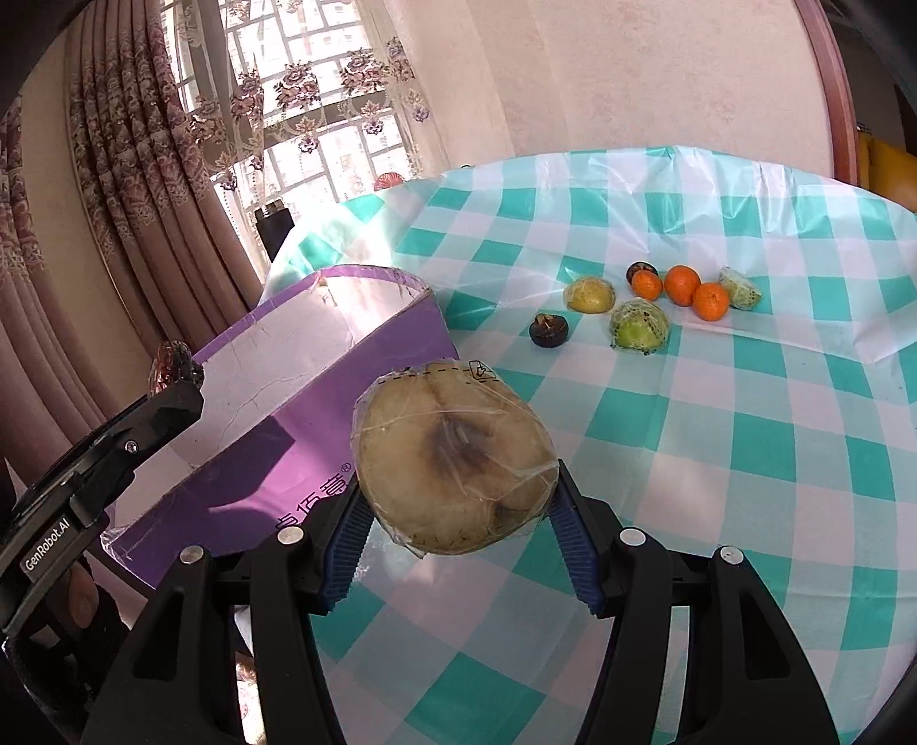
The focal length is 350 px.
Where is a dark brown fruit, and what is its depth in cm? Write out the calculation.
Position in the image: (549, 329)
Edge pixels: (529, 330), (568, 330)
Span in the image = 568 - 529 = 39 px
Actual span ≈ 4.0 cm
Distance = focal length * actual span / span in the image = 350 * 4.0 / 39 = 35.9 cm
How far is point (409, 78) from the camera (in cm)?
84.7
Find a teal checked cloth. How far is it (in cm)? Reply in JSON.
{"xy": [746, 396], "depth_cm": 21.8}
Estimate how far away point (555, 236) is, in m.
0.458
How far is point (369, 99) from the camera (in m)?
0.887
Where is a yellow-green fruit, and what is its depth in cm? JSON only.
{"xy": [590, 293], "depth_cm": 36.7}
